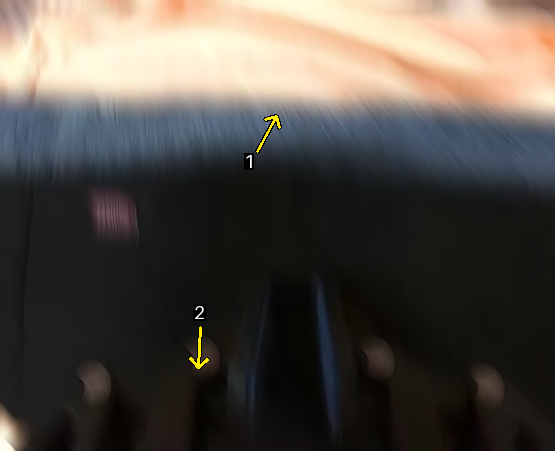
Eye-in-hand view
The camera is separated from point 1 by 146 millimeters.
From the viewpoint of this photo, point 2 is 79 millimeters away.
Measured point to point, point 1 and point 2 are 106 millimeters apart.
